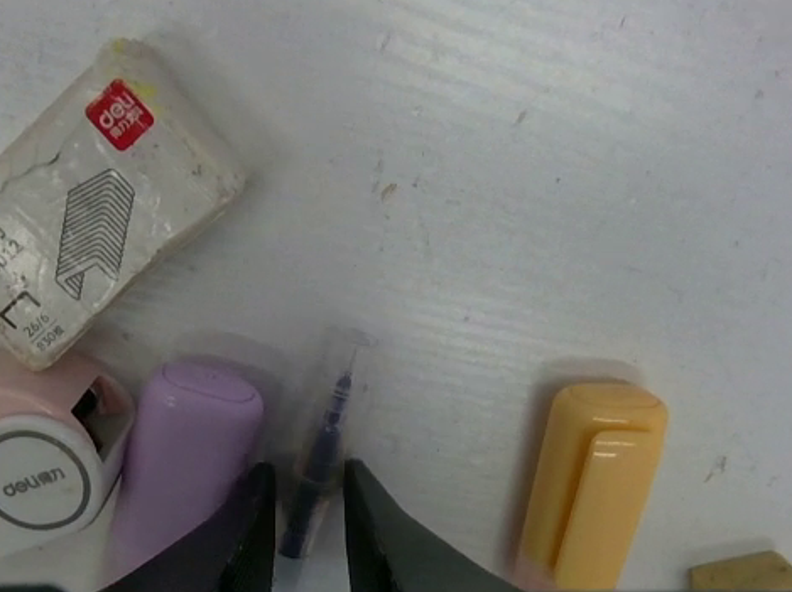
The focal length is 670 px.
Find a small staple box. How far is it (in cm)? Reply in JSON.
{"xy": [75, 196], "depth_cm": 11.0}
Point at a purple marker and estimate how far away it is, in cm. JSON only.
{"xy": [184, 457], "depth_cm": 12.8}
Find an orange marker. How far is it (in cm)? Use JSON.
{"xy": [593, 483], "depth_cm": 13.5}
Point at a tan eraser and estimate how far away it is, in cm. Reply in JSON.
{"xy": [745, 570], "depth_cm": 15.9}
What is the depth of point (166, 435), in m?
0.13
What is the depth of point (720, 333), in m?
0.14
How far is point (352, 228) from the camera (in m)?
0.13
